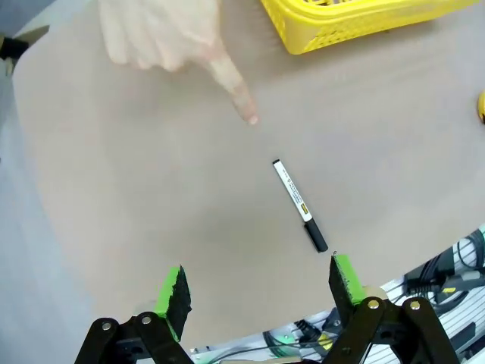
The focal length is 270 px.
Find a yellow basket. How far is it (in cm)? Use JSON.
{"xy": [336, 20], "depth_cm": 15.5}
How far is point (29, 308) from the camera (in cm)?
95.1
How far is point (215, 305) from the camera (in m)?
0.379
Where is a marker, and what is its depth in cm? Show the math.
Position in the image: (312, 229)
Endpoints: (277, 160), (323, 251)
Span in the image = √((323 - 277)² + (251 - 160)²) = 102 px
Actual span ≈ 13.6 cm
Distance from the camera = focal length × actual span / span in the image = 270 × 13.6 / 102 = 36.0 cm
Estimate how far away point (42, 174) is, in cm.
37.1
